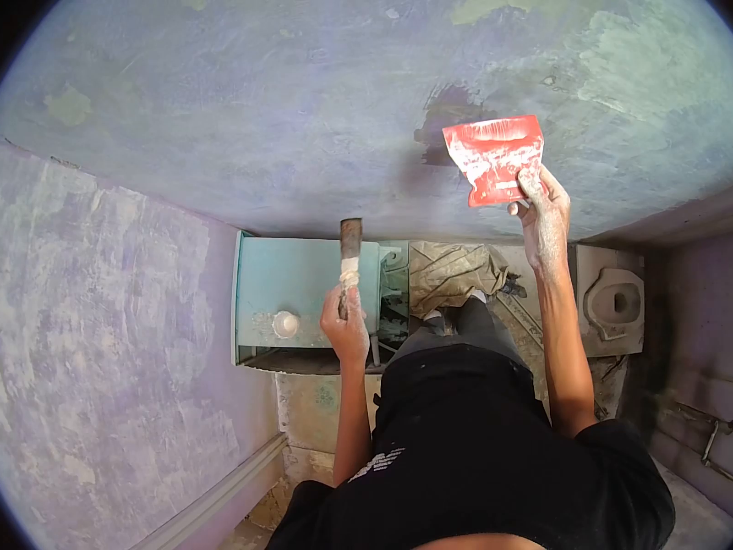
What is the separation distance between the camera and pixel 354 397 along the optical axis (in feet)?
1.40

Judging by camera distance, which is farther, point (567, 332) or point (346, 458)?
point (346, 458)

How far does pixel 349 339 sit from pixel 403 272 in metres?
1.08

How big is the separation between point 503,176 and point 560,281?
0.480ft

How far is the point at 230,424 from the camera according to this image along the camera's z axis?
1075mm

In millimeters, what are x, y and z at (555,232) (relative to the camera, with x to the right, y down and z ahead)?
(212, -51, 264)

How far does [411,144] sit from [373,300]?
621mm

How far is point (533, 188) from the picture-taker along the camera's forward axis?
27.6 centimetres

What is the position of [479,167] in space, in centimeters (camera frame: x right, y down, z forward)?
(13.6, -13.4, 30.8)

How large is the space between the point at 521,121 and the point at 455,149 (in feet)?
0.32

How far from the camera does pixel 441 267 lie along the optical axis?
1440 mm

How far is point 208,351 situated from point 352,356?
894 millimetres

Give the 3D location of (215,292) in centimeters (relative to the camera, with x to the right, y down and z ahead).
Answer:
(-65.4, 6.8, 109.3)

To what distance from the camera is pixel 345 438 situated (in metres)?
0.41

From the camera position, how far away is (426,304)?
1408 millimetres

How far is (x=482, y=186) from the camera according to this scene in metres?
0.31

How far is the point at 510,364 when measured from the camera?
0.46 metres

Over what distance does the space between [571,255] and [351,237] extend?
55.20 inches

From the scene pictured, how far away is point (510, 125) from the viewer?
280 mm
